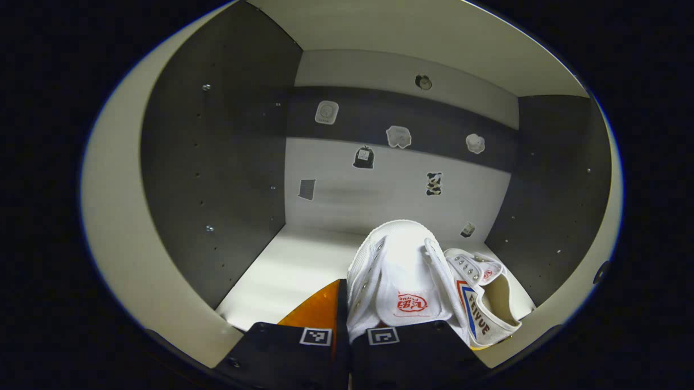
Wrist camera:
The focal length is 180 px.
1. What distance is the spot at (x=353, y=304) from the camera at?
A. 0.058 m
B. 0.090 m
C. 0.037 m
B
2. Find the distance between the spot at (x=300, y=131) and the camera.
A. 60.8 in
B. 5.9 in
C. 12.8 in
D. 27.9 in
C
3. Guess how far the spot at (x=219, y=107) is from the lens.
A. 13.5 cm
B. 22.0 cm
A
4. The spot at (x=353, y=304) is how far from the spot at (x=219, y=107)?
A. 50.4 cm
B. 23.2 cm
B
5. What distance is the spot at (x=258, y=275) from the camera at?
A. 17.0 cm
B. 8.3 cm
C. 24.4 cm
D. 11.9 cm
C
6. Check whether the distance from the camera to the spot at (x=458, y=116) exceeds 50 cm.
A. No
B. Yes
A
